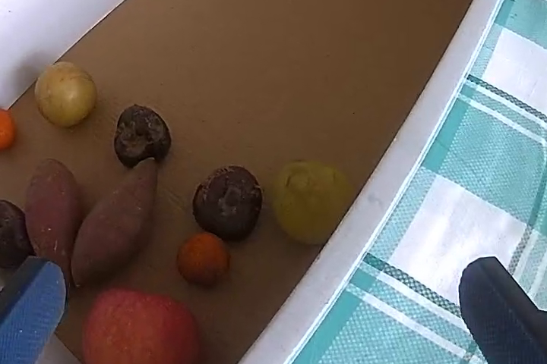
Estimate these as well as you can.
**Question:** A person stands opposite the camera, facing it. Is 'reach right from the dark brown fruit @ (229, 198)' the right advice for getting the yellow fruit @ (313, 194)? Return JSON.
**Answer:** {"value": "no"}

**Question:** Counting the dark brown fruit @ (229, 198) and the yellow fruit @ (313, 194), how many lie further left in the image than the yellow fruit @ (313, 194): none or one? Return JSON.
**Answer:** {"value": "one"}

